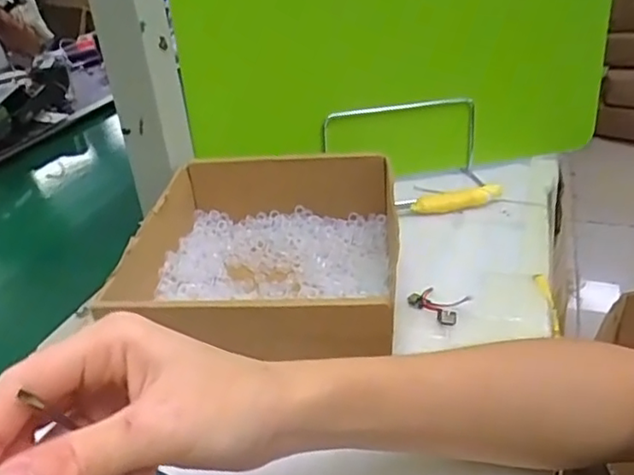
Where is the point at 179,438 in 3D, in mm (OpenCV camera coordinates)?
(-46, 67, 207)

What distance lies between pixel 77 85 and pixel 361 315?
0.84 meters

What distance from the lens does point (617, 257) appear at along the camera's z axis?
172.6 cm

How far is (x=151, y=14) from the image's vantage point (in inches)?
18.88

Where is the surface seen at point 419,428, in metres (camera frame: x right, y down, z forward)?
(0.045, 0.083, 0.273)

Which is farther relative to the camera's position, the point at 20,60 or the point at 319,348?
the point at 20,60

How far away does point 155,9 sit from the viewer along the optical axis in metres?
0.49

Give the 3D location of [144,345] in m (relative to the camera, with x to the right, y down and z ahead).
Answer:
(-0.061, 0.039, 0.224)

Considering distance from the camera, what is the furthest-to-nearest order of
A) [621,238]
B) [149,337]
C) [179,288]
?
[621,238], [179,288], [149,337]

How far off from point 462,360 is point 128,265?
0.22 metres

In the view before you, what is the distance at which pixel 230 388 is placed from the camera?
0.23 m

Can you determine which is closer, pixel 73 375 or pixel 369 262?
pixel 73 375

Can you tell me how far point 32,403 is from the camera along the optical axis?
0.21 meters

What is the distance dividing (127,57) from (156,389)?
0.34m

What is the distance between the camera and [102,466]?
0.647 feet

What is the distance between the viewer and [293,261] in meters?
0.49

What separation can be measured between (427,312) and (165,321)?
17.9 centimetres

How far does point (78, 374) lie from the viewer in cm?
21.7

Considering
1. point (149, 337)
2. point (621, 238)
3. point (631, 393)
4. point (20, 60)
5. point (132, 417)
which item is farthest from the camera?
point (621, 238)

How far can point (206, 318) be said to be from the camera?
1.118 ft

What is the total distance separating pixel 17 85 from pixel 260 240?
0.60m

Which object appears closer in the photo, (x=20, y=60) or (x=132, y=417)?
(x=132, y=417)

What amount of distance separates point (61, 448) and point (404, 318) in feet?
0.89
